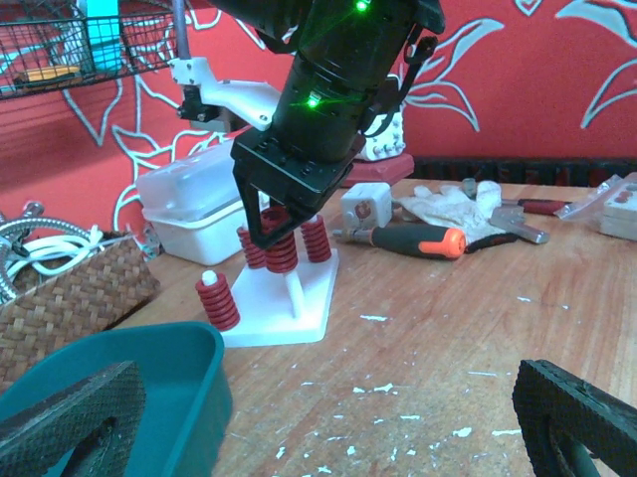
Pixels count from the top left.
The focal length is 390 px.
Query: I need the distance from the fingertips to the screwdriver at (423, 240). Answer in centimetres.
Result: 36.9
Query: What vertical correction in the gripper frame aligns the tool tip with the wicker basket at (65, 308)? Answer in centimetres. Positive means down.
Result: 16.4
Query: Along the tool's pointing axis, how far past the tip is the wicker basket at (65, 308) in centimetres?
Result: 25.9
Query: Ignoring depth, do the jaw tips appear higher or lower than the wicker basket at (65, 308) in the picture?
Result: lower
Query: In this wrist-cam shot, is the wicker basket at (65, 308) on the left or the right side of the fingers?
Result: left
